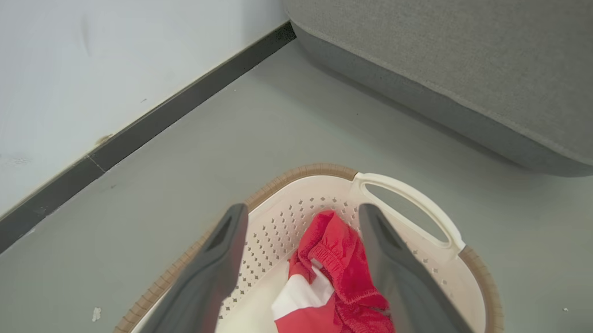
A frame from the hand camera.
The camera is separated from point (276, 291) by 13.9 in.
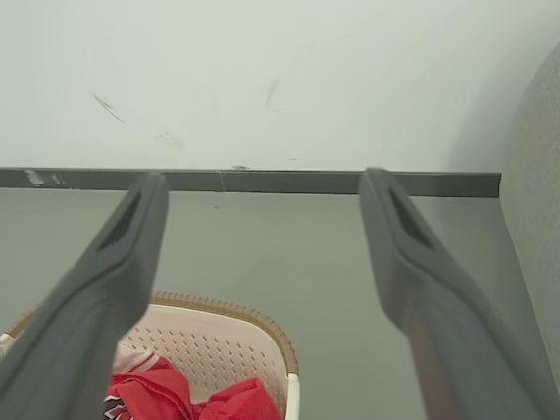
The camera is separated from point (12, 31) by 24.5 in.
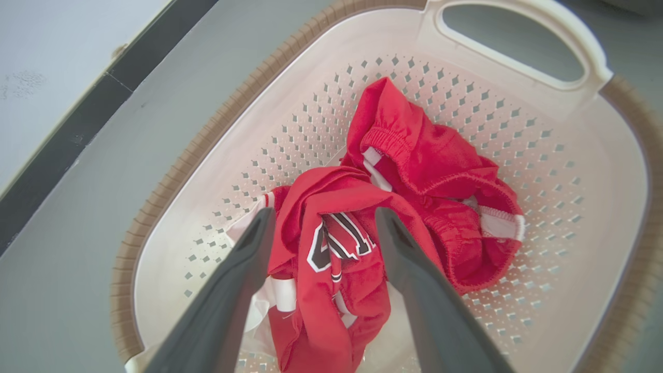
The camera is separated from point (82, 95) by 13.1 in.
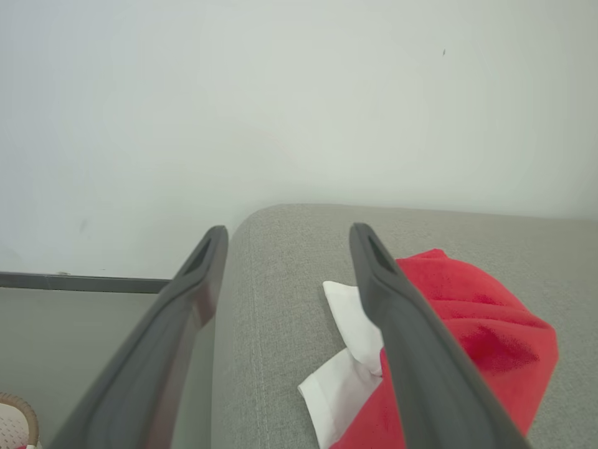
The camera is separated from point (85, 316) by 24.0 in.
